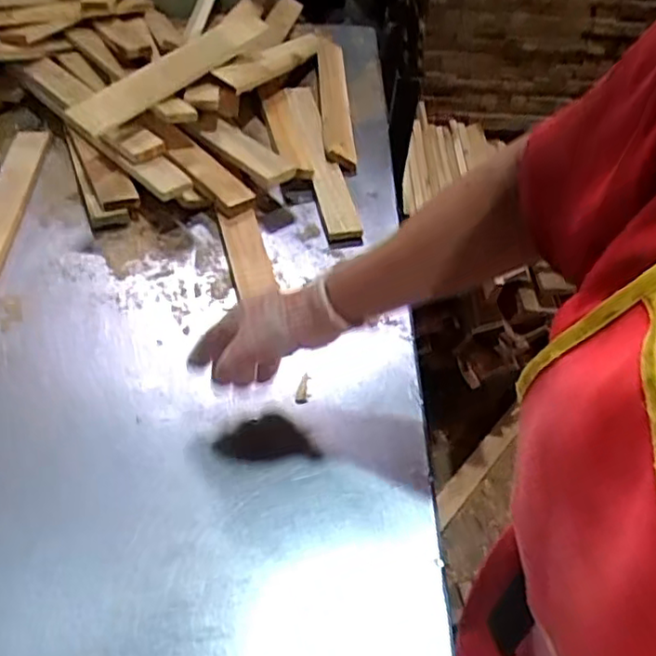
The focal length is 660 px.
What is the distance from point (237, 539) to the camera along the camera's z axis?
60.9 centimetres

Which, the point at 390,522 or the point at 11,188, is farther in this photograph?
the point at 11,188

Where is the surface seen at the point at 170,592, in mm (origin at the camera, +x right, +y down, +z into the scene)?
(-137, 229, 569)

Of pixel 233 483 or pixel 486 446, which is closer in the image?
pixel 233 483

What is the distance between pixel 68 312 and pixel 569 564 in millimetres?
691

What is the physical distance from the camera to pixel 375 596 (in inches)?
22.92

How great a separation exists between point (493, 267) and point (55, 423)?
0.479 m

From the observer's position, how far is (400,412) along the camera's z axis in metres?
0.718

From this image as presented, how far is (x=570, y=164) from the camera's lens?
0.401 m

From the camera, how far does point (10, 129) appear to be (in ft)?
3.622

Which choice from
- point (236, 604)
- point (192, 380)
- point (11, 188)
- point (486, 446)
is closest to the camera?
point (236, 604)

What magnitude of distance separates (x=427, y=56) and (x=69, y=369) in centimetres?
183.8

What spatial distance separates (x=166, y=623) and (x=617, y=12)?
2236 millimetres

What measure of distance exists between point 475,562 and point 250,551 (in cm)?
99.1

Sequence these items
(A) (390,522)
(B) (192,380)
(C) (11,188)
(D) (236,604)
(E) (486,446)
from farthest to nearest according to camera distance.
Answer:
(E) (486,446) > (C) (11,188) > (B) (192,380) > (A) (390,522) > (D) (236,604)

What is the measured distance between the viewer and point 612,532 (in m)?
0.240

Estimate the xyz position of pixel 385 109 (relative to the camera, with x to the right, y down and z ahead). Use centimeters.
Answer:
(10.6, -40.4, 121.3)

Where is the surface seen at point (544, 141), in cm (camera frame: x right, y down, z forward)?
(14.3, -12.3, 43.4)

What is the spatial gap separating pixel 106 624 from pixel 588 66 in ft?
7.569

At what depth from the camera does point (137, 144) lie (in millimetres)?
943

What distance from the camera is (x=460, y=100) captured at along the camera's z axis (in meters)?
2.196

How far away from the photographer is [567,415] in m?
0.279
